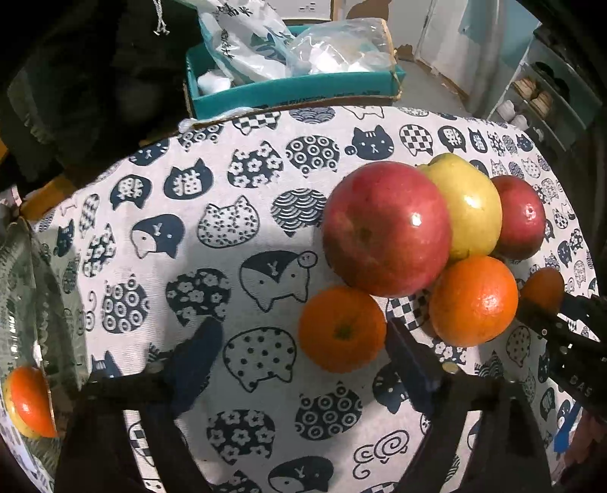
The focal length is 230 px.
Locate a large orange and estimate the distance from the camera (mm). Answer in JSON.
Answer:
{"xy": [474, 299], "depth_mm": 96}

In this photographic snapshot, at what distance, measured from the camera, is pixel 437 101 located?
88.9cm

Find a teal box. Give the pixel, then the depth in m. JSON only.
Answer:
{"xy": [296, 88], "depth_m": 0.261}

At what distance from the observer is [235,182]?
156mm

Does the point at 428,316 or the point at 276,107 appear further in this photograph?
the point at 276,107

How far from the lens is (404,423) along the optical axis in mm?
113

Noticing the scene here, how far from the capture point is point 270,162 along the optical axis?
0.16 meters

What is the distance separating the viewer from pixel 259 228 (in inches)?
5.88

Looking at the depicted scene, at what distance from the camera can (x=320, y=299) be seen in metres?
0.11

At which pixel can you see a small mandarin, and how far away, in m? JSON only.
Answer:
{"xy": [341, 329], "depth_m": 0.097}

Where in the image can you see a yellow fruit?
(15, 412)

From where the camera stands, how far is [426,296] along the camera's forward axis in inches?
5.77

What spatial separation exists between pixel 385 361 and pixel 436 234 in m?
0.09

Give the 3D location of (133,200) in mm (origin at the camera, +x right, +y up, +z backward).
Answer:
(-124, 41, -136)

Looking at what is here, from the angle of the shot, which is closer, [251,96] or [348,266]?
[348,266]

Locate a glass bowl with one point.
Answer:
(22, 288)

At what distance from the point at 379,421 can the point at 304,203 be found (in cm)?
15.5

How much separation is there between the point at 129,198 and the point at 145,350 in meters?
0.11

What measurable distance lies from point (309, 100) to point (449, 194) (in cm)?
26.7

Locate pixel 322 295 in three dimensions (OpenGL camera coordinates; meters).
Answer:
(0.010, -0.019, -0.111)

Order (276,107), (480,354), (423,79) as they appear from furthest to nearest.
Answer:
(423,79)
(276,107)
(480,354)

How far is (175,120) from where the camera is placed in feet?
1.65
